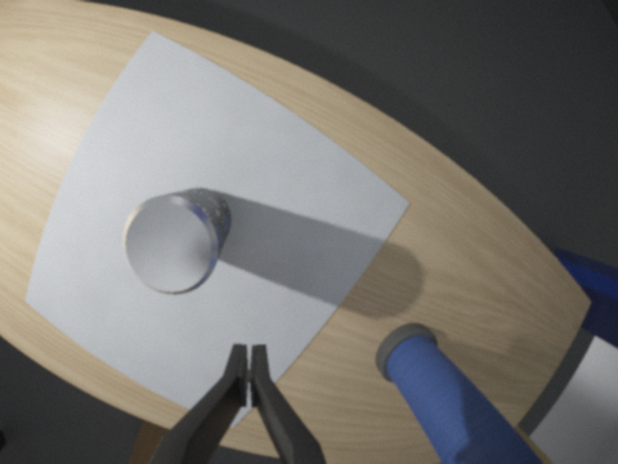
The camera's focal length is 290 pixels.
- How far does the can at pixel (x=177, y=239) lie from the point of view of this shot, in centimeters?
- Looks like 16.1 cm.
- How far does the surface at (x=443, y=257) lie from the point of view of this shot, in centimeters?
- Looks like 34.7 cm.
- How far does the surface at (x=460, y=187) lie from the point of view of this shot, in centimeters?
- Looks like 33.3 cm.
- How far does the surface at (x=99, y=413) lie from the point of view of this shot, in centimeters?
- Looks like 118.6 cm.
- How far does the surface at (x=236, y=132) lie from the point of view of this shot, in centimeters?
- Looks like 26.8 cm.
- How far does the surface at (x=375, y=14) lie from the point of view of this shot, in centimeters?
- Looks like 107.3 cm.
